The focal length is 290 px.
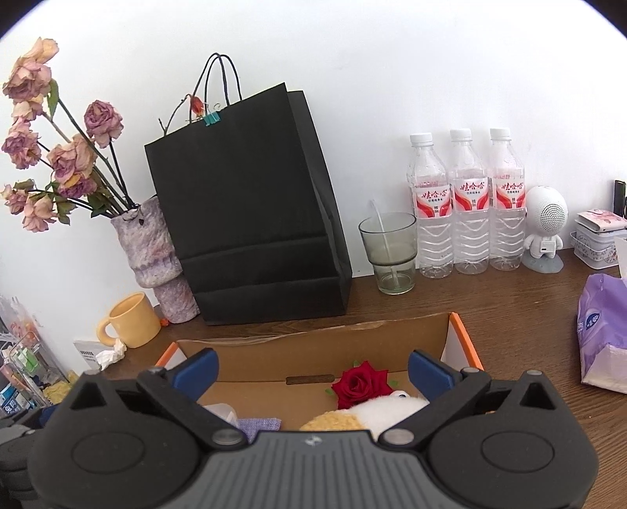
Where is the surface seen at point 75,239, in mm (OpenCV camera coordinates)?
(-708, -127, 639)

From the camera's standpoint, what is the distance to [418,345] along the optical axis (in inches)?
11.24

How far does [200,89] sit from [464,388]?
20.75 inches

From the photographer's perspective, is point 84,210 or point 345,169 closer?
point 345,169

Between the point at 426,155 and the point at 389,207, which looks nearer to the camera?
the point at 426,155

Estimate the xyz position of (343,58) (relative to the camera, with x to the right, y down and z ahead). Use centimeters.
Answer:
(4.4, -33.5, 34.0)

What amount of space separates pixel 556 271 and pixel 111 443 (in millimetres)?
544

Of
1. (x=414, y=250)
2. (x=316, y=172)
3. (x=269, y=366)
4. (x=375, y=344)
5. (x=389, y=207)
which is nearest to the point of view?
(x=375, y=344)

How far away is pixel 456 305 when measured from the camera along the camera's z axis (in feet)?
1.240

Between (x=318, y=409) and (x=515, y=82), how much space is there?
0.548 metres

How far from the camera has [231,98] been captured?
1.277 feet

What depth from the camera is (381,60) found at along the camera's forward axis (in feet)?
1.086

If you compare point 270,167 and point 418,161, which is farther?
point 418,161

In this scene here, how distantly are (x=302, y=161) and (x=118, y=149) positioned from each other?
0.451 metres

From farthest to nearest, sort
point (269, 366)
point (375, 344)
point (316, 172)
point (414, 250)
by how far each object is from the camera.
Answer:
point (414, 250) > point (316, 172) > point (269, 366) > point (375, 344)

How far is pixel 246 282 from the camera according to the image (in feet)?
1.449

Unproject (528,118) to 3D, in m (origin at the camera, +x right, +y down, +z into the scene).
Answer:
(0.345, -0.264, 0.316)

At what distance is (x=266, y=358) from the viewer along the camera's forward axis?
324 mm

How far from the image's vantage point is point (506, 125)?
335 mm

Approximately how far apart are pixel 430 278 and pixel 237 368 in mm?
326

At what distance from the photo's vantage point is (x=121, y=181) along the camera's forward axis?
37.7 centimetres

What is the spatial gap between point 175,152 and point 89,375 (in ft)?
1.291

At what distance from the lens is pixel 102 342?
478 mm
